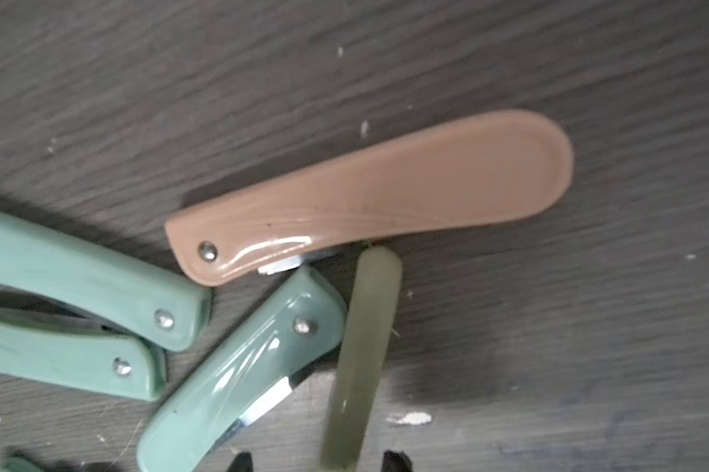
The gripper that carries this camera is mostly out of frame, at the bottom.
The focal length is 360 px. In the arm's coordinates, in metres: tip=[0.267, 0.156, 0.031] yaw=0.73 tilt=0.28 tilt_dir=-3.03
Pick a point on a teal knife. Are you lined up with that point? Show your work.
Teal knife: at (253, 371)
Going straight down, the gripper lands at: (331, 466)
Offset right in the image ≈ -0.029 m
Offset up in the image ≈ 0.014 m
Image right, in the arm's axes = (cos(yaw), sin(yaw)) = (cos(0.73), sin(0.73)) = (0.745, 0.667)
Image up, in the arm's axes = (-sin(yaw), cos(yaw)) = (-0.667, 0.745)
Move = offset right · image right + offset up · image up = -0.029 · (0.745, 0.667) + 0.014 · (-0.667, 0.745) = (-0.031, -0.009) m
New position = tip + move = (0.267, 0.156) + (-0.031, -0.009) = (0.236, 0.147) m
Distance to move = √((-0.031)² + (-0.009)²) = 0.032 m
Lined up (within 0.02 m)? 0.032 ≥ 0.02, so no
